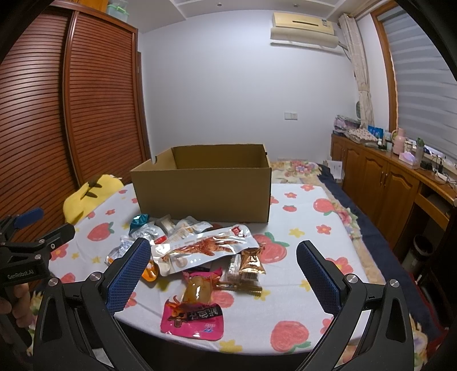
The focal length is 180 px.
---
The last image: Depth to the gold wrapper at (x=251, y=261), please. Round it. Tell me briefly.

Around 9 inches.

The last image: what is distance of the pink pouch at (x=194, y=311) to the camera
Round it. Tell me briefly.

Maybe 7 inches.

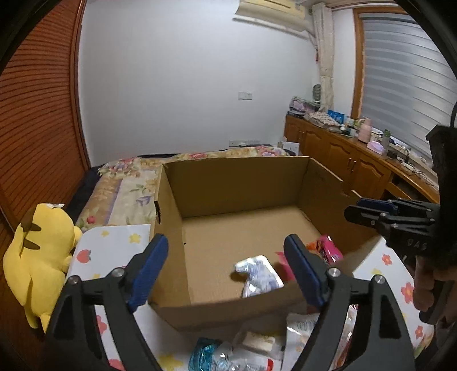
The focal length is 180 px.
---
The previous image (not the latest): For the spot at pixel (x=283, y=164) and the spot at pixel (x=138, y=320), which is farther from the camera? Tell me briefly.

It's the spot at pixel (x=283, y=164).

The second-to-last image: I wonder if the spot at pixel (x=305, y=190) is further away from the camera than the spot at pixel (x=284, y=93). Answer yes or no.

no

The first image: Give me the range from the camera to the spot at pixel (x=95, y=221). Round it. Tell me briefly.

It's about 15 inches away.

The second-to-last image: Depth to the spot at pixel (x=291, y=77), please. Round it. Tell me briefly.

Looks like 69 inches.

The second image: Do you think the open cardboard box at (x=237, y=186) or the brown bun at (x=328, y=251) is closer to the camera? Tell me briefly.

The brown bun is in front.

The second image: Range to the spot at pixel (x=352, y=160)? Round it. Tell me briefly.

47 inches.

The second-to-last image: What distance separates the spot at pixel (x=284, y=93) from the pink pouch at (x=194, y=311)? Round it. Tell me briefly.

Close to 90 inches.

